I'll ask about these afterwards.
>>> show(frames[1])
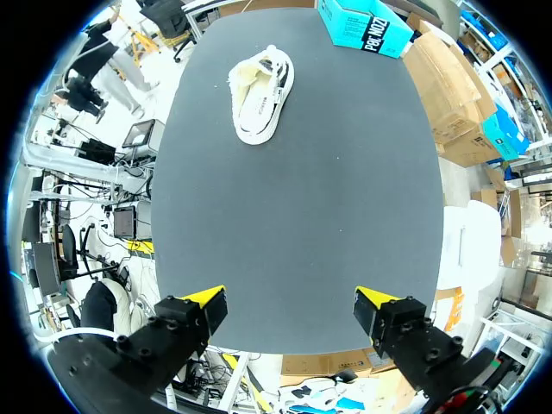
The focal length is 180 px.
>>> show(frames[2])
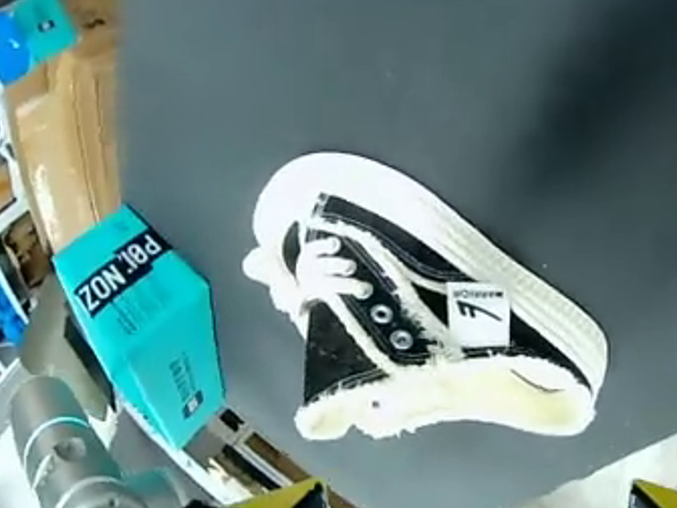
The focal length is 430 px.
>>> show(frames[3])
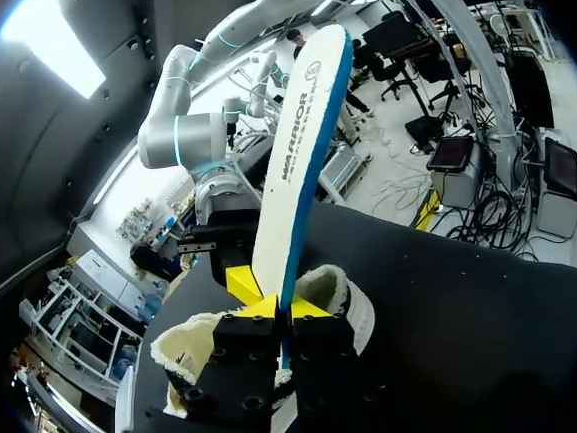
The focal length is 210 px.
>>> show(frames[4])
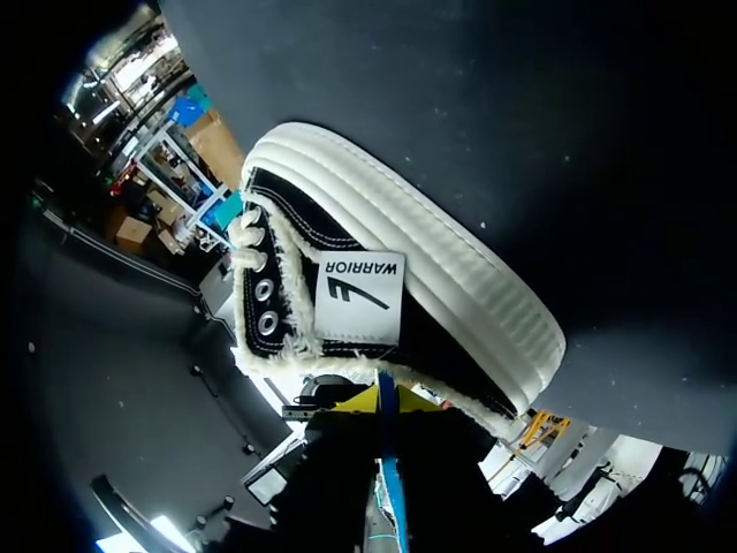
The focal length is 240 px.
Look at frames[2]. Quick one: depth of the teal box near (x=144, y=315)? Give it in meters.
0.482
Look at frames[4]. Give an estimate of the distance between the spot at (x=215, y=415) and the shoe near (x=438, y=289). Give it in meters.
3.085
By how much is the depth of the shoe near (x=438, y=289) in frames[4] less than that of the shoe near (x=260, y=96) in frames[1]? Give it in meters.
0.211
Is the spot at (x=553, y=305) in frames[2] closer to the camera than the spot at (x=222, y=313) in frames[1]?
no
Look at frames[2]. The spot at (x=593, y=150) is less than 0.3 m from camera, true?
yes
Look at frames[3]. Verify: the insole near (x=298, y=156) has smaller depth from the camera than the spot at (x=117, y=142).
yes
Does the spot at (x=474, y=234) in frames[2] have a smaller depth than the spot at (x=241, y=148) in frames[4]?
yes
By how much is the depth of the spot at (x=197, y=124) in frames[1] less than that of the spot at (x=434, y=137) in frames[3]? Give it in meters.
1.053
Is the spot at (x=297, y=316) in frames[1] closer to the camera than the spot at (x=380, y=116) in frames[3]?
yes
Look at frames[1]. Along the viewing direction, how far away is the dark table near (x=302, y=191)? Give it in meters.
0.330
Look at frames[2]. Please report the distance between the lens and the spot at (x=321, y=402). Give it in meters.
0.212
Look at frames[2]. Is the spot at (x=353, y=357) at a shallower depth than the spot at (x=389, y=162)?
yes
